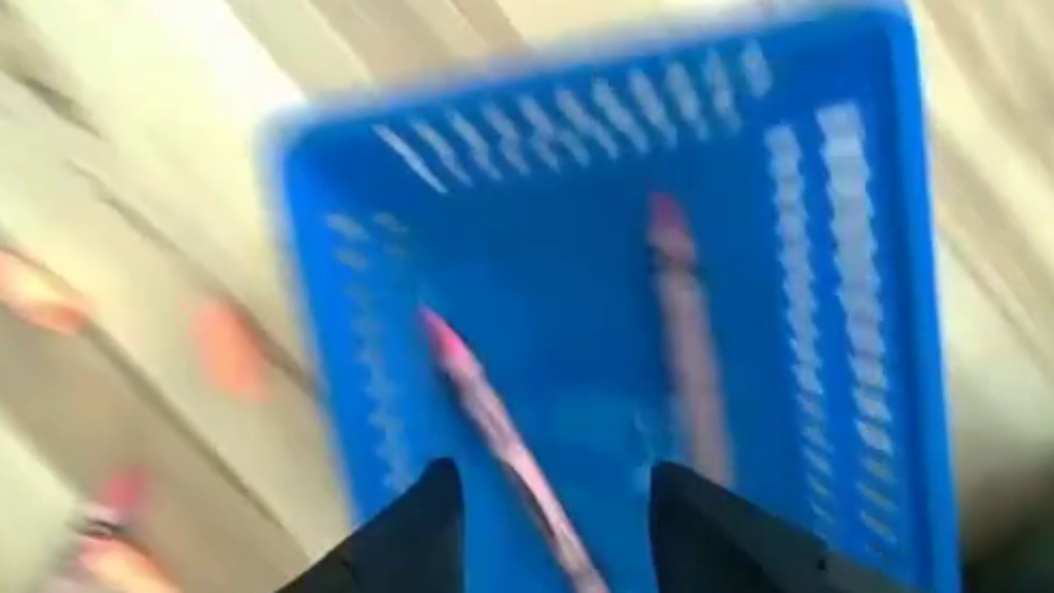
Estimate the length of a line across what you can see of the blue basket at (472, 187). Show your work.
True span: about 11.9 cm
Opposite edges: (344, 462), (937, 347)
Span in the image = sqrt((937 - 344)^2 + (462 - 347)^2) = 604 px
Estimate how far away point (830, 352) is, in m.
0.162
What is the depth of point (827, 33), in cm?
11.7
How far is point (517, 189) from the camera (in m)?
0.174
